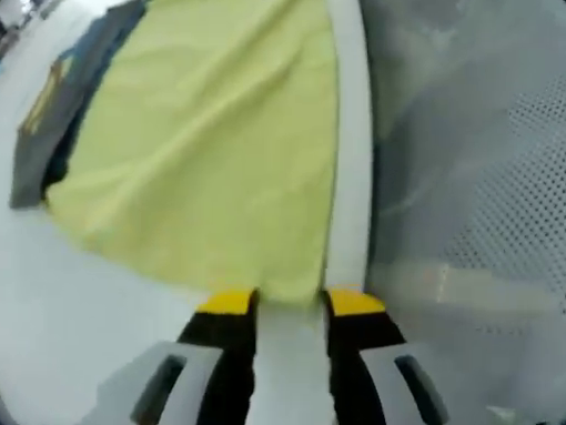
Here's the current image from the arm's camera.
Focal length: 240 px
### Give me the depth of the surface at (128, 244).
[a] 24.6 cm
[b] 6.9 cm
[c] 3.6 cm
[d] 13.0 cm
[d]

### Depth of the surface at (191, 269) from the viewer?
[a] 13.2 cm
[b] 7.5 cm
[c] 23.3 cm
[a]

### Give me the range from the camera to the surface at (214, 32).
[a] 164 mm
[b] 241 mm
[a]

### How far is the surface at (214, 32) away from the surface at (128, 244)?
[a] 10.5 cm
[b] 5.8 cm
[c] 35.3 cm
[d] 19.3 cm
[d]

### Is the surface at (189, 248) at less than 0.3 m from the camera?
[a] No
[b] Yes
[b]

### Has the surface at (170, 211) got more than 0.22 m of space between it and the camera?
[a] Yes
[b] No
[b]

